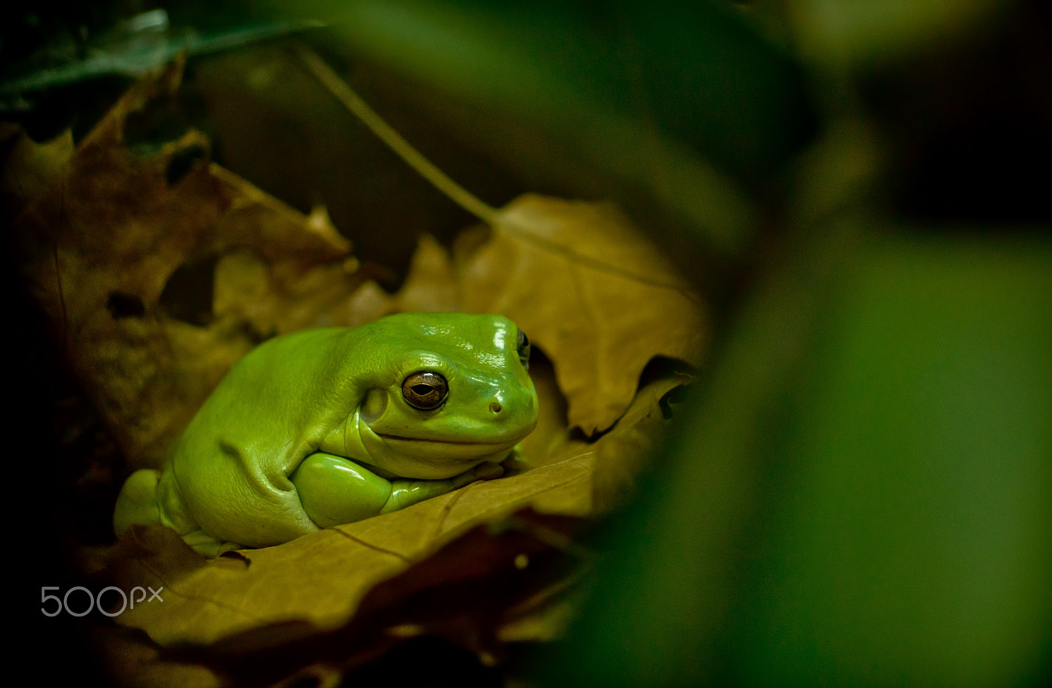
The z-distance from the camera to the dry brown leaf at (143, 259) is 14.5 cm.
